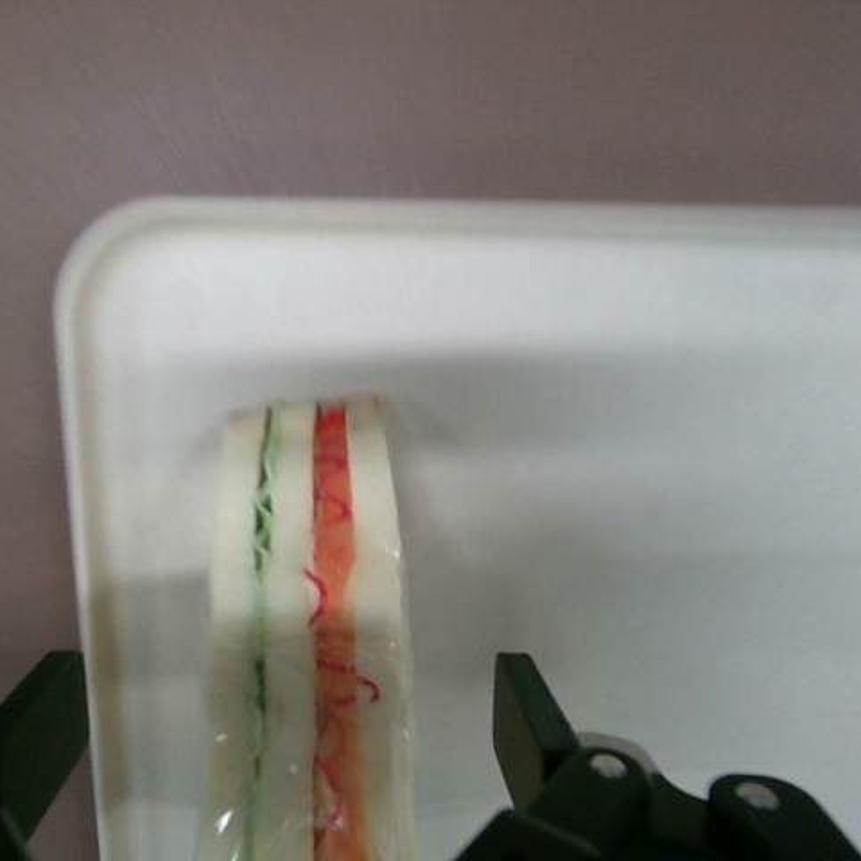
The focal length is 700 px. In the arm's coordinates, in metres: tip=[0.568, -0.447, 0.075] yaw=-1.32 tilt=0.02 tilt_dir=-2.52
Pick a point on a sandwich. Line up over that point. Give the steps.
Sandwich: pixel (309, 612)
Going straight down, the gripper lands at: (295, 662)
Error right in the image ~ 0.003 m
Error up in the image ~ 0.011 m
Image right, in the arm's axes = (cos(yaw), sin(yaw)) = (cos(-1.32), sin(-1.32)) = (0.248, -0.969)
Image up, in the arm's axes = (-sin(yaw), cos(yaw)) = (0.969, 0.248)
Move = error right * image right + error up * image up = 0.003 * (0.248, -0.969) + 0.011 * (0.969, 0.248) = (0.011, 0.000) m
New position = tip + move = (0.568, -0.447) + (0.011, 0.000) = (0.579, -0.447) m
Distance to move = sqrt(0.011**2 + 0.000**2) = 0.011 m
Lined up before the move (within 0.02 m)? 0.011 < 0.02, so yes
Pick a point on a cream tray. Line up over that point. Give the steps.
Cream tray: pixel (666, 451)
Going straight down, the gripper lands at: (295, 662)
Error right in the image ~ 0.117 m
Error up in the image ~ 0.034 m
Image right, in the arm's axes = (cos(yaw), sin(yaw)) = (cos(-1.32), sin(-1.32)) = (0.248, -0.969)
Image up, in the arm's axes = (-sin(yaw), cos(yaw)) = (0.969, 0.248)
Move = error right * image right + error up * image up = 0.117 * (0.248, -0.969) + 0.034 * (0.969, 0.248) = (0.062, -0.105) m
New position = tip + move = (0.568, -0.447) + (0.062, -0.105) = (0.630, -0.552) m
Distance to move = sqrt(0.062**2 + (-0.105)**2) = 0.122 m
Lined up before the move (within 0.02 m)? 0.122 >= 0.02, so no
